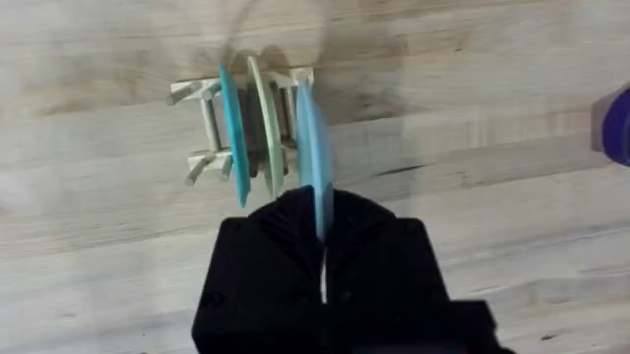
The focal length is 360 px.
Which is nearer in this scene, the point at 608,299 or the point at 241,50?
the point at 241,50

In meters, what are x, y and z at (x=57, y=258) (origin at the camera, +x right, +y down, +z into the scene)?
(-0.266, 0.088, 0.366)

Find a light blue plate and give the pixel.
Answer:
(313,147)

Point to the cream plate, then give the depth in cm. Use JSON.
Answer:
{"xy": [269, 122], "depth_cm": 23.2}

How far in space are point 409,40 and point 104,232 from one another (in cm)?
35.5

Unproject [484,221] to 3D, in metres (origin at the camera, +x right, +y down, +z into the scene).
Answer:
(0.189, 0.057, 0.412)

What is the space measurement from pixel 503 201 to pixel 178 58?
369mm

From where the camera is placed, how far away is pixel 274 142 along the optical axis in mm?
237

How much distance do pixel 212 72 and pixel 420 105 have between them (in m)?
0.203

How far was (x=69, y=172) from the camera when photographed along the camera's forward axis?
34.1 centimetres

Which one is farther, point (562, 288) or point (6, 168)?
point (562, 288)

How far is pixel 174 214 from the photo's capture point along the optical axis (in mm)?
366

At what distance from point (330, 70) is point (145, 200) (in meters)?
0.222

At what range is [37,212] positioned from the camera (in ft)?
1.146

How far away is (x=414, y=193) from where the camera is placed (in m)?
0.390

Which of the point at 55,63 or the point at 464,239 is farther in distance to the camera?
the point at 464,239

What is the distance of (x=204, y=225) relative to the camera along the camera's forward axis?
0.373 m

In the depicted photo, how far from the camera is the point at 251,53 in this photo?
0.328 metres

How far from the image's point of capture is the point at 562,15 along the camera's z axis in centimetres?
35.0
